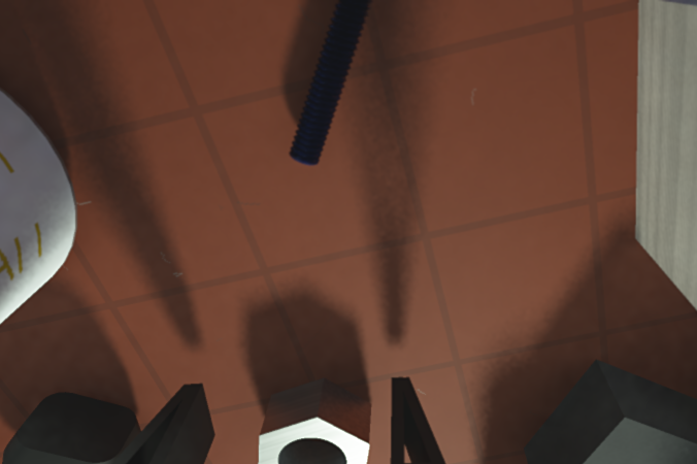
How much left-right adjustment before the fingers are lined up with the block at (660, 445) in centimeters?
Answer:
Right by 8.3 cm.
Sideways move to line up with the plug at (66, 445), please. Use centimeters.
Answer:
Left by 5.2 cm.
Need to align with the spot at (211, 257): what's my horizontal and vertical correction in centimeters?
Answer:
Left by 1.7 cm, up by 3.6 cm.
